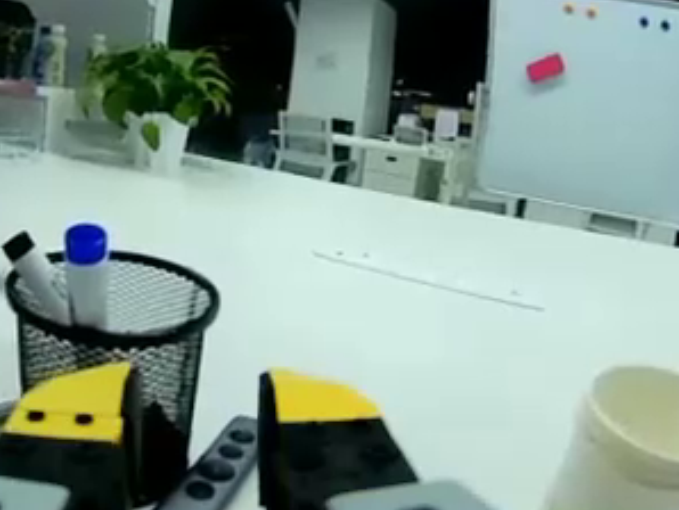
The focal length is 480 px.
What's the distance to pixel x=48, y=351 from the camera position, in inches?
The camera is 5.8 in from pixel x=48, y=351.
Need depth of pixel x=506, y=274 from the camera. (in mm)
I'd estimate 652 mm.
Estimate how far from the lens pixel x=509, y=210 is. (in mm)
Approximately 3083 mm.
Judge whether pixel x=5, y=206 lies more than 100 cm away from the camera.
No.
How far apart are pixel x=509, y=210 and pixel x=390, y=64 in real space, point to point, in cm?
It comes to 375.7 cm.
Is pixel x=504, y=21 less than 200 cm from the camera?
Yes.
